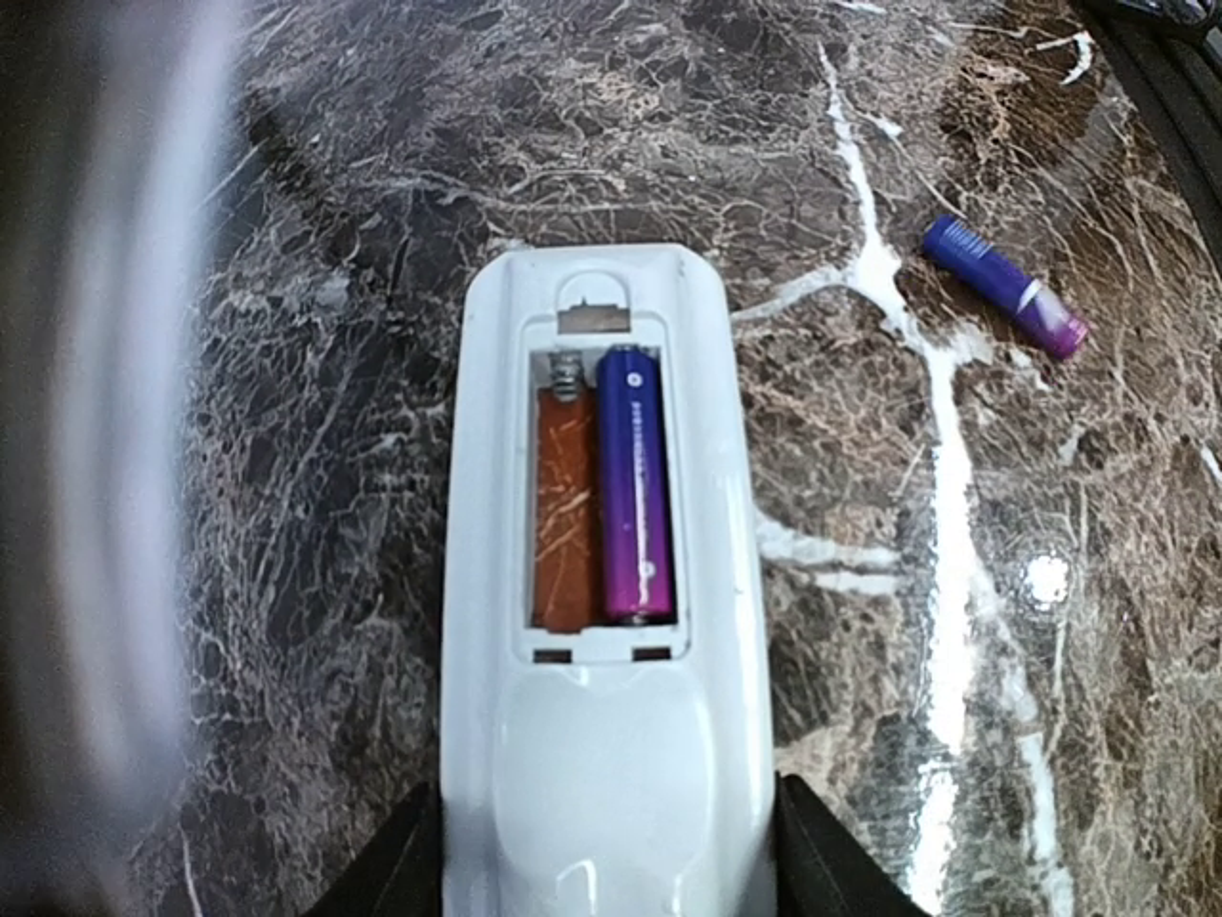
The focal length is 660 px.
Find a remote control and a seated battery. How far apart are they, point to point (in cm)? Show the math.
Remote control: at (608, 747), depth ≈ 8.2 cm
Seated battery: at (634, 480), depth ≈ 9.8 cm
Difference in the image plane ≈ 3.6 cm
Depth difference = 9.8 − 8.2 = 1.6 cm
Straight-line distance = √(difference in the image plane² + depth difference²) = √(3.6² + 1.6²) = 3.9 cm
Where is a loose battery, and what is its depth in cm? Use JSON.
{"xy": [1007, 287], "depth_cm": 12.3}
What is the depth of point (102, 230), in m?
0.200
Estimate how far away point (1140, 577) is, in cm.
9.8
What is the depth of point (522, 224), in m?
0.156
